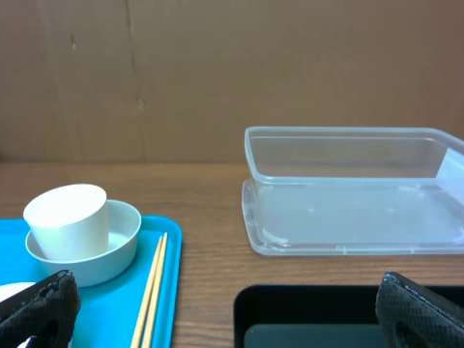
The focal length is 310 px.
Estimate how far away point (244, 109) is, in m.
0.60
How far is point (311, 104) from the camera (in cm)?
59.2
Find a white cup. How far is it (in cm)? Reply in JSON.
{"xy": [67, 213], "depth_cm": 31.5}
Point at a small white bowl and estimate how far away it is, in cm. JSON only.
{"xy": [95, 270], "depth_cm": 32.0}
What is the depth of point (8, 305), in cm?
6.9
